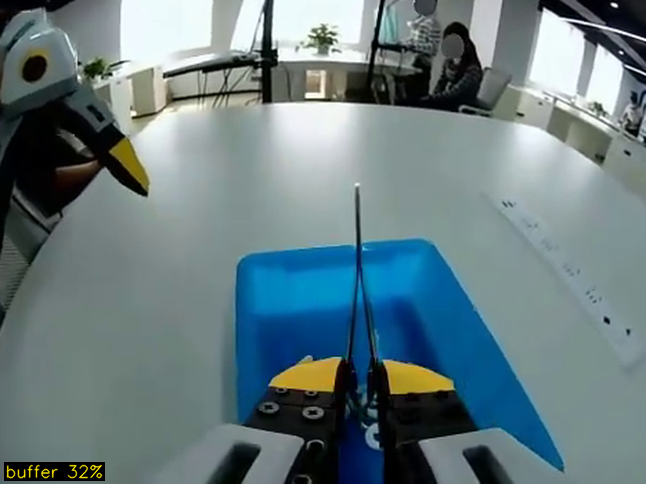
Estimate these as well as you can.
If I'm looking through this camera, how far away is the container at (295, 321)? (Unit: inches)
7.4 inches
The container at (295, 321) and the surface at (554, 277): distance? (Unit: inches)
9.7 inches
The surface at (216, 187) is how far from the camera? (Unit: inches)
13.0 inches
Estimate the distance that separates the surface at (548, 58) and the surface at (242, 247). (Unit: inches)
213.2 inches
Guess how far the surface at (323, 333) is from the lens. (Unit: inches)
7.2 inches
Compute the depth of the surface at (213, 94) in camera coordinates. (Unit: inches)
147.1 inches
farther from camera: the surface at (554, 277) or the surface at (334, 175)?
the surface at (334, 175)
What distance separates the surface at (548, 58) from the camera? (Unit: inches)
116.4 inches
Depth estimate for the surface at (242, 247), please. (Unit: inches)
9.9 inches
